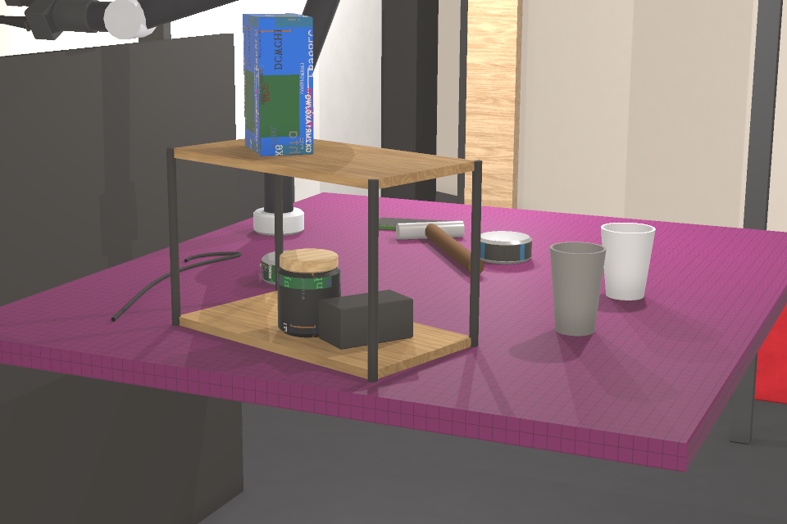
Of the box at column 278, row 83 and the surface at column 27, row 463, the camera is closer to the box at column 278, row 83.
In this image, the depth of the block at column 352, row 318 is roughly 1.54 m.
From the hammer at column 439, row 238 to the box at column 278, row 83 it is 0.60 m.
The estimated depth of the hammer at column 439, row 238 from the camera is 2.10 m.
